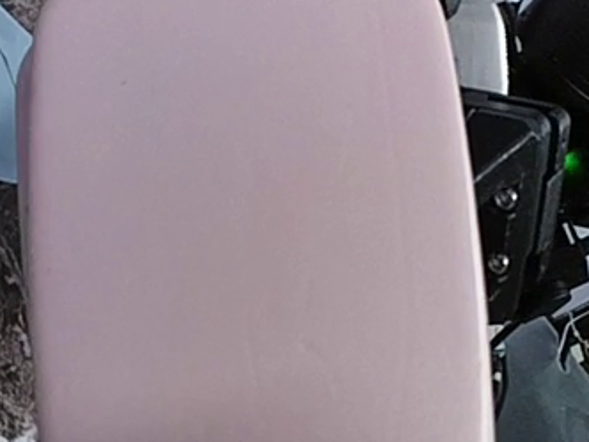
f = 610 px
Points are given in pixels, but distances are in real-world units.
Estimate the distance that separates point x=39, y=0 and point x=47, y=187.
Answer: 35 centimetres
Work out whether point x=47, y=187 or point x=39, y=0 is the more distant one.
Answer: Point x=39, y=0
How far from the camera would you say point x=258, y=135 is?
Answer: 9 centimetres
Distance of point x=117, y=345 relative to point x=261, y=190?
Answer: 3 centimetres
Point x=261, y=190 is how far from the camera?
Answer: 9 centimetres
Point x=171, y=98 and point x=566, y=84: which of them is farther from the lens?
Answer: Point x=566, y=84
Estimate, in the real 3D scene, the distance from point x=566, y=84 to point x=258, y=135.
Answer: 19 centimetres
20 centimetres — is point x=117, y=345 closer than that to the camera?
Answer: Yep
